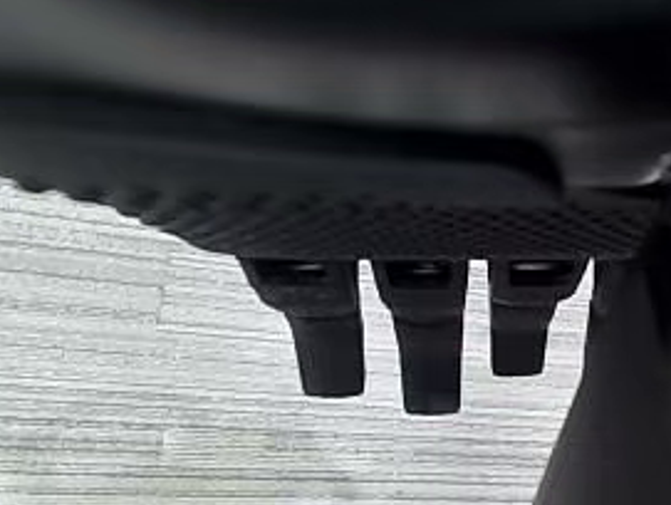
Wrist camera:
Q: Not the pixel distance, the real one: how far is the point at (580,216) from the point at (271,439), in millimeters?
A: Approximately 512 millimeters.
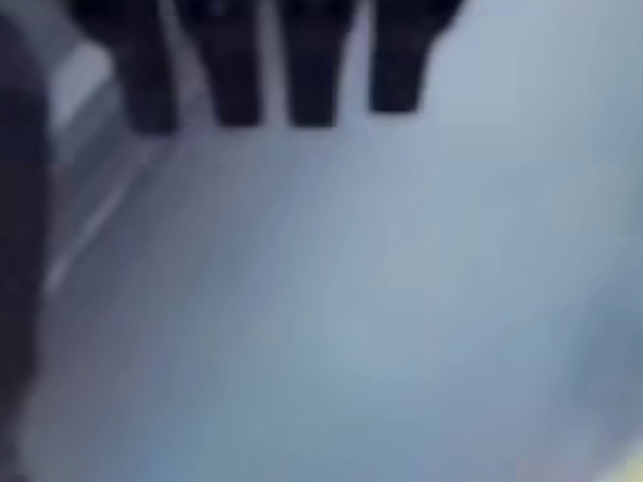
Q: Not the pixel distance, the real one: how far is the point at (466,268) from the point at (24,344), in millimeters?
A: Approximately 263 millimeters.
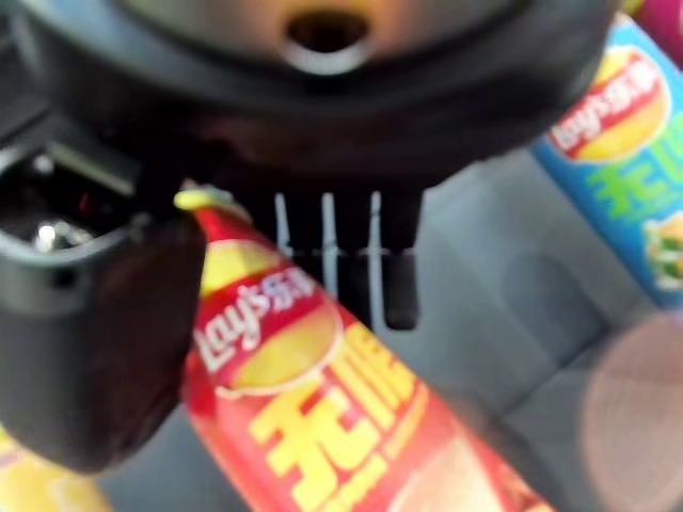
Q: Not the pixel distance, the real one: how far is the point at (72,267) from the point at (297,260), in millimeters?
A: Approximately 76 millimeters.
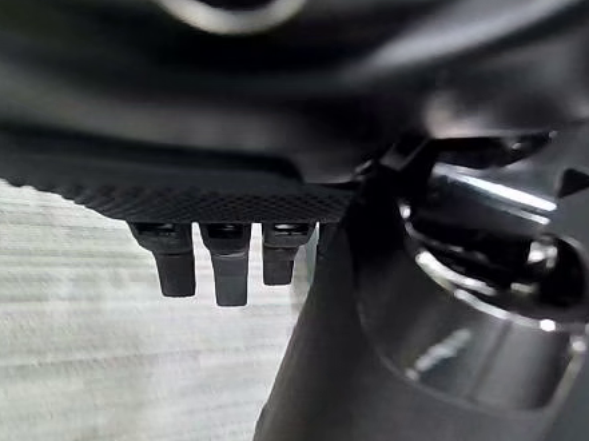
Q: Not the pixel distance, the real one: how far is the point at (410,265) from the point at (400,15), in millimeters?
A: Approximately 36 millimeters.
